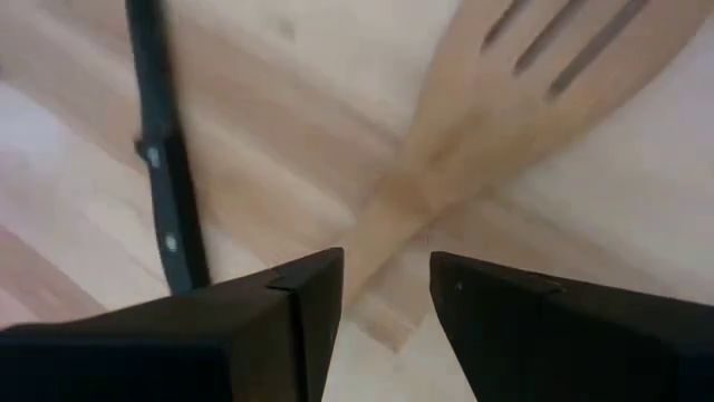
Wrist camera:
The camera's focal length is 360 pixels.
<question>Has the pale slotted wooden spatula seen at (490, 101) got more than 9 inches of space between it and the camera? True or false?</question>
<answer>False</answer>
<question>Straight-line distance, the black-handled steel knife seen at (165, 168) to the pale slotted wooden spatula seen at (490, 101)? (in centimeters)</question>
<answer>It comes to 13.6 centimeters.</answer>
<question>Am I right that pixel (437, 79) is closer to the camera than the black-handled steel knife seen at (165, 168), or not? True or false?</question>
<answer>True</answer>
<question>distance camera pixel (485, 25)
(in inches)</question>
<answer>Approximately 4.4 inches.</answer>
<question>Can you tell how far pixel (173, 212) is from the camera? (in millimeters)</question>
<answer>I'd say 165 millimeters.</answer>
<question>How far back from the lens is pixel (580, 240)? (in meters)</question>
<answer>Roughly 0.119 meters.</answer>
